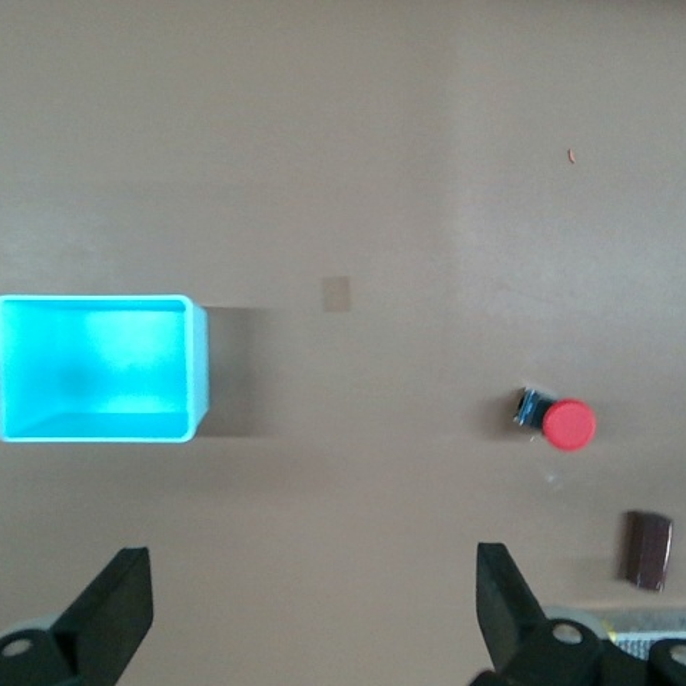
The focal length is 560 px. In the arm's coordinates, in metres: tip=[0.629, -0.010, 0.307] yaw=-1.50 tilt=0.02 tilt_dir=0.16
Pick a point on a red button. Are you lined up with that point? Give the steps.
Red button: at (568, 425)
Going straight down, the gripper lands at: (341, 395)
Error right in the picture ≈ 0.171 m
Error up in the picture ≈ -0.015 m
Picture right, in the arm's axes = (cos(yaw), sin(yaw)) = (cos(-1.50), sin(-1.50)) = (0.071, -0.997)
Picture up, in the arm's axes = (-sin(yaw), cos(yaw)) = (0.997, 0.071)
Move = error right · picture right + error up · picture up = 0.171 · (0.071, -0.997) + (-0.015) · (0.997, 0.071) = (-0.003, -0.172) m
New position = tip + move = (0.629, -0.010) + (-0.003, -0.172) = (0.626, -0.182) m
Distance to move = √((-0.003)² + (-0.172)²) = 0.172 m
Lined up (within 0.02 m)? 0.172 ≥ 0.02, so no
